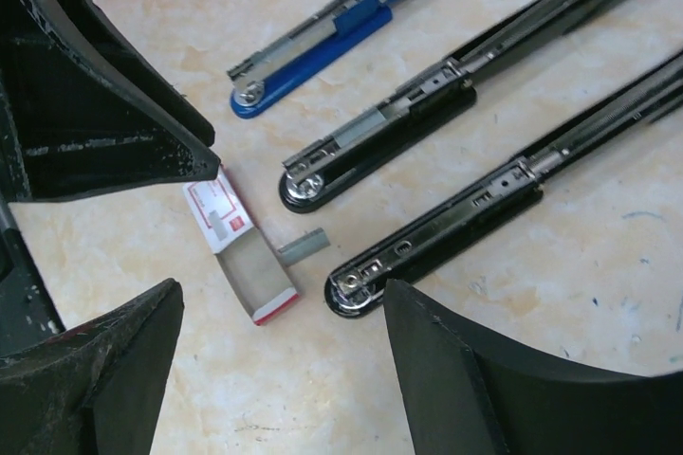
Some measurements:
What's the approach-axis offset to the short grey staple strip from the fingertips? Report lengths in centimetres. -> About 10.4 centimeters along the axis.
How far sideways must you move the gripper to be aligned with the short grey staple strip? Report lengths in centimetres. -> 1.0 centimeters right, roughly.
